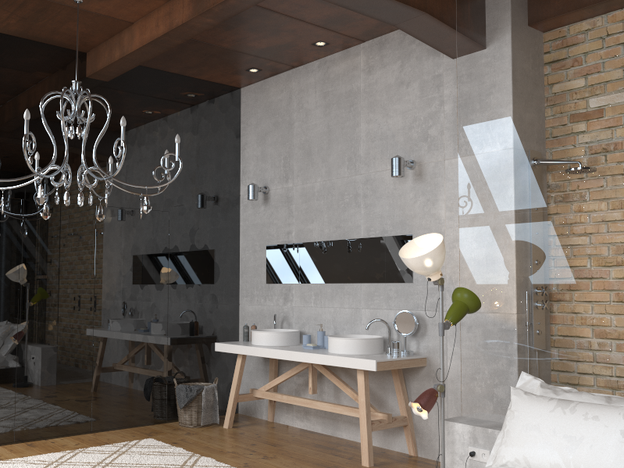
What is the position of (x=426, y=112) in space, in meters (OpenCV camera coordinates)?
(0.88, -0.93, 5.41)

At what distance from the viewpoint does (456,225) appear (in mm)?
5134

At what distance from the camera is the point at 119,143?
6291 millimetres

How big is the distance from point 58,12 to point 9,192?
151 cm

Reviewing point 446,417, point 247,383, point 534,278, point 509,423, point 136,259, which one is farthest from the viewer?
point 247,383

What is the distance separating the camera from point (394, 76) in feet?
18.6

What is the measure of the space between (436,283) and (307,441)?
2436 mm

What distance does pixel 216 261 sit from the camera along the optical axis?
693 cm

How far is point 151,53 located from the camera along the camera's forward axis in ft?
18.1

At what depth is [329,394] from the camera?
19.8 ft

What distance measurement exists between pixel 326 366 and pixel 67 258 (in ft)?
7.98

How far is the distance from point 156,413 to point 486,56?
4.28 metres

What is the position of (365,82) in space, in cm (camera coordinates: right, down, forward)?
(45, -128, 591)

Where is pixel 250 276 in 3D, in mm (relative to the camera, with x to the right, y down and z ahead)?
(-624, 426, 6967)

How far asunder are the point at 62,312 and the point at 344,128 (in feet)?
9.53

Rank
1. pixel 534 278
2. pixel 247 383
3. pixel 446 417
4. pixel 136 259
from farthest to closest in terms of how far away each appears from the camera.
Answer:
pixel 247 383, pixel 136 259, pixel 446 417, pixel 534 278

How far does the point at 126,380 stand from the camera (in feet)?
20.3

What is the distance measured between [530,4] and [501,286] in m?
1.64

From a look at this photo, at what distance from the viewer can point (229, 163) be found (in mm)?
7104

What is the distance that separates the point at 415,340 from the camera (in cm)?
536

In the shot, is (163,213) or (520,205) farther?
(163,213)

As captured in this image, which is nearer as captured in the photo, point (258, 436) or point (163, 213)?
point (258, 436)

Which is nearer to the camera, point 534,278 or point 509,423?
point 509,423
